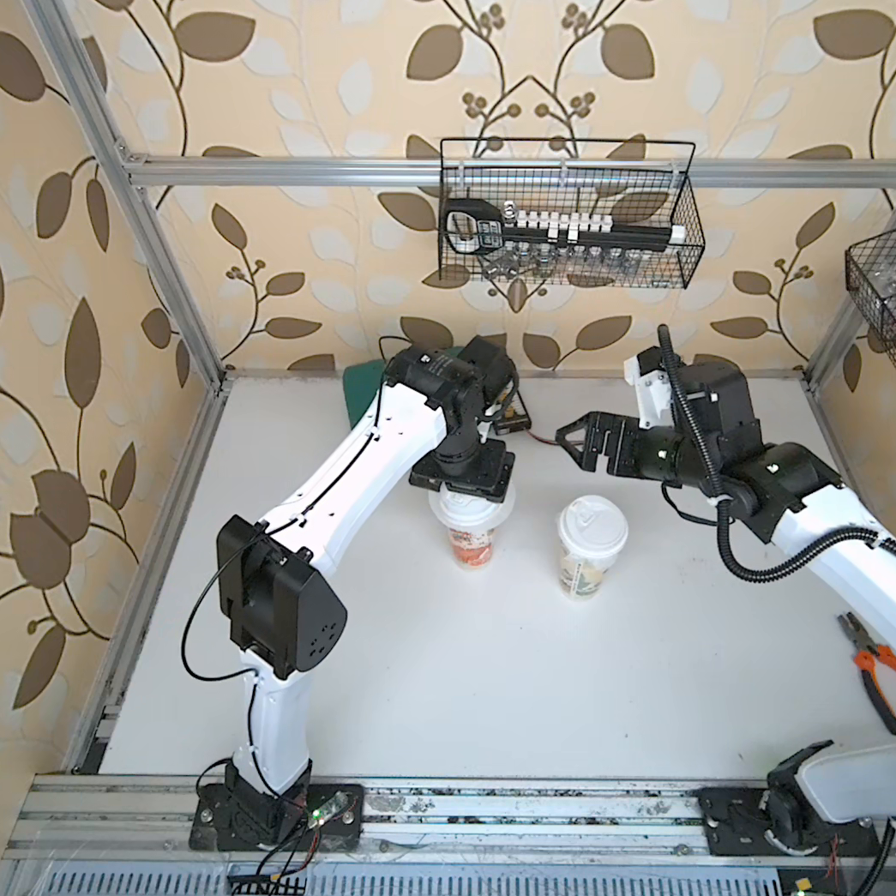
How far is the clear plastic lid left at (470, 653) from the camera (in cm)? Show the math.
Edge pixels: (438, 653), (502, 653)
True size ≈ 9.0 cm
Apparent size = 502 − 438 = 64 px
Focal length ≈ 630 px
Distance = focal length × true size / apparent size = 630 × 9.0 / 64 = 88.6 cm
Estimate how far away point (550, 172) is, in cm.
92.5
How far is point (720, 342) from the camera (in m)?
1.209
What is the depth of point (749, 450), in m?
0.593
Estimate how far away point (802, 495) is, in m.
0.530
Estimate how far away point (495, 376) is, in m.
0.679
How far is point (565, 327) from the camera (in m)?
1.185
